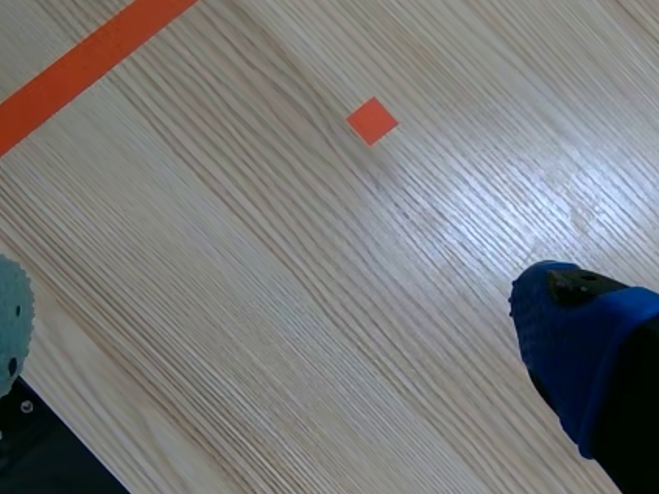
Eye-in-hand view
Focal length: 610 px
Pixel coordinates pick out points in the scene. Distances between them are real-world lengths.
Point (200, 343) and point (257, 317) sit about 3.0 cm from each other.
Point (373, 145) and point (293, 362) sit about 11.8 cm from each other.
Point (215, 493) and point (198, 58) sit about 21.3 cm from each other.
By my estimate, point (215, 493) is 28.0 cm from the camera.
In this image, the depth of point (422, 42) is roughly 33.1 cm.
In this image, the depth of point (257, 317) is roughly 29.6 cm.
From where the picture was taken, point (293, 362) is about 29.5 cm away.
